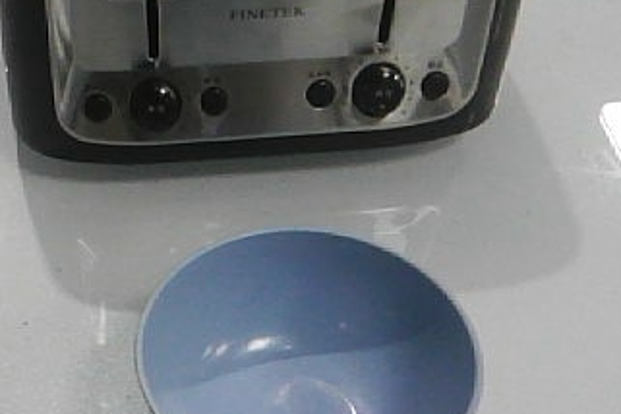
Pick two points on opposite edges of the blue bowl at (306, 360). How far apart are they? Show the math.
Real size ≈ 13.3 cm
Opposite edges: (138, 363), (478, 363)
Size in pixels = 478 - 138 = 340 px
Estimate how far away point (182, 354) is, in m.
0.411
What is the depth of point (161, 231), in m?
0.496
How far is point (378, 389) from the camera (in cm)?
41.5
